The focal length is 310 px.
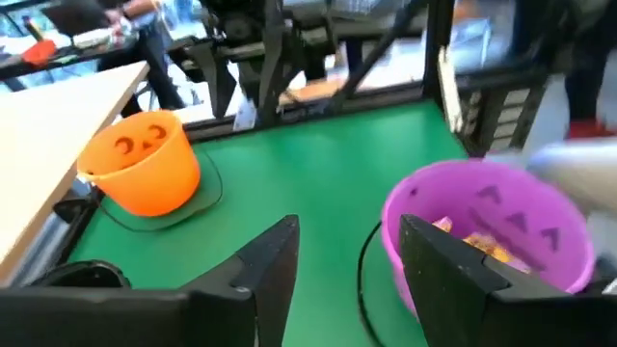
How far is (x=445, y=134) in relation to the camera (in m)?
0.583

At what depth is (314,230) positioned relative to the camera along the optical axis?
488 mm

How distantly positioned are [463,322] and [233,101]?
77.7 cm

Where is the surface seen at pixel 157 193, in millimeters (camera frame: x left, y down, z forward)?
(255, 27, 517)

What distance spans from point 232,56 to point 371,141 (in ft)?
1.130

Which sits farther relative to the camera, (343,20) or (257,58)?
(343,20)

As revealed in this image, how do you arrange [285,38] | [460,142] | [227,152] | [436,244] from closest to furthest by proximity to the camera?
1. [436,244]
2. [285,38]
3. [460,142]
4. [227,152]

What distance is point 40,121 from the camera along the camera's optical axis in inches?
36.00

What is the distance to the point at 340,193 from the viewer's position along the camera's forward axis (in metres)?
0.530

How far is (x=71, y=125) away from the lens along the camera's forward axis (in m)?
0.861

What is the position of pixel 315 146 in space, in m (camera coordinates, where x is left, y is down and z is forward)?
(-0.009, -0.060, 0.626)

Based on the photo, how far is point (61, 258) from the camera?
53.2 cm

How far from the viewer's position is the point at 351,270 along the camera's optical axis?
430mm

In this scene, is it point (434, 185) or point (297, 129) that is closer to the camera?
point (434, 185)

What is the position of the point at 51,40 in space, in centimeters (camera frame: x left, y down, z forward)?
(150.6, -79.5, 179.3)

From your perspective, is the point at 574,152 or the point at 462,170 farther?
the point at 574,152

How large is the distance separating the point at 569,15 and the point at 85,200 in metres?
0.983

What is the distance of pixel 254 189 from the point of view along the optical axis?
0.575 meters

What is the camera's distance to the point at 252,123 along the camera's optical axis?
0.702 m

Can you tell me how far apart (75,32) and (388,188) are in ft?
7.344

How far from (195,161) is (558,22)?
0.737 m

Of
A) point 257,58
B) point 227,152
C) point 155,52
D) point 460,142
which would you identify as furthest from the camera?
point 155,52

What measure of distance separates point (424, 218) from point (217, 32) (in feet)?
1.066
